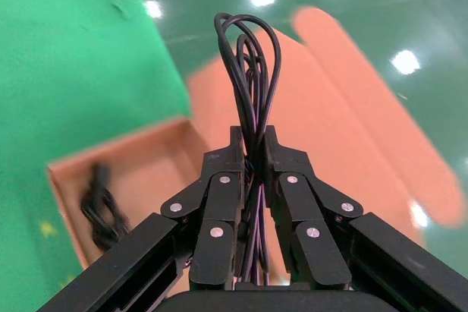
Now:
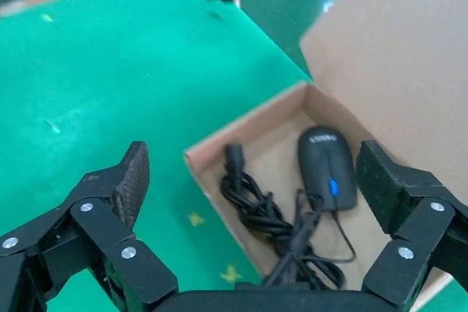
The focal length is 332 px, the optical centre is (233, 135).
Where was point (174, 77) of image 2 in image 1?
[57, 68]
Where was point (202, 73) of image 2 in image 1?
[89, 70]
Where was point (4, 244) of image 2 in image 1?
on the gripper
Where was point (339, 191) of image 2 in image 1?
hidden
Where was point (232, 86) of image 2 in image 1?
[118, 93]
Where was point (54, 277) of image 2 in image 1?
on the gripper
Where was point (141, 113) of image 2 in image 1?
[10, 102]
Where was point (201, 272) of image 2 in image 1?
[40, 284]
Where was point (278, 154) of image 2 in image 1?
[145, 174]
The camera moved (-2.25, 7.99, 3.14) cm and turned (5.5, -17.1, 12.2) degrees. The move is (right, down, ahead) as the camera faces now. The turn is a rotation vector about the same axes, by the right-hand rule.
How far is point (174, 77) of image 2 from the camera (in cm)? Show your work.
Same point in image 1: (57, 68)
Lens distortion: small
Without the rotation = (57, 68) rotated by (-5.5, 17.1, -12.2) degrees = (164, 130)
Parallax in y = 130 − 77 = 53 px
Pixels from centre = 130 − 135 = -5 px
Depth = (focal length × move down − pixels from centre × move ahead) ÷ parallax = (332 × 7.99 − (-5) × 3.14) ÷ 53 = (2652.68 − (-15.7)) ÷ 53 = 2668.38 ÷ 53 = 50.3 cm
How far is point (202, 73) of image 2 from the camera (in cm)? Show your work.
Same point in image 1: (89, 70)
Lens distortion: small
Without the rotation = (89, 70) rotated by (-5.5, 17.1, -12.2) degrees = (190, 125)
Parallax in y = 125 − 73 = 52 px
Pixels from centre = 125 − 135 = -10 px
Depth = (focal length × move down − pixels from centre × move ahead) ÷ parallax = (332 × 7.99 − (-10) × 3.14) ÷ 52 = (2652.68 − (-31.4)) ÷ 52 = 2684.08 ÷ 52 = 51.6 cm
